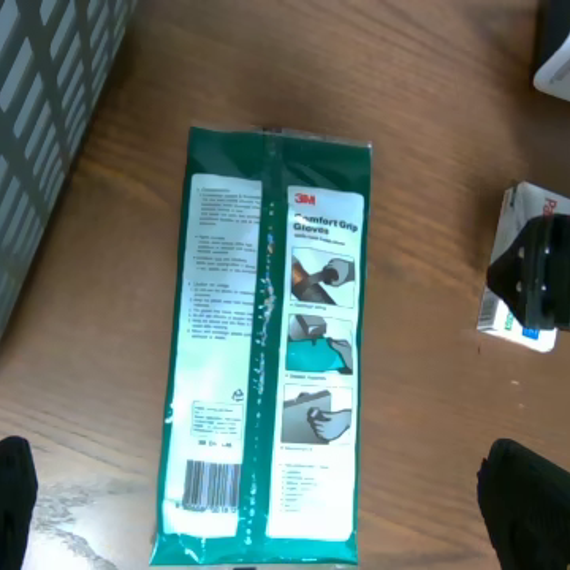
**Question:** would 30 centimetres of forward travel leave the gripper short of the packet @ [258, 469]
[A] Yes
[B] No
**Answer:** B

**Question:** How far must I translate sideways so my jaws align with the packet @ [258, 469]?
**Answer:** Right: 0.3 centimetres.

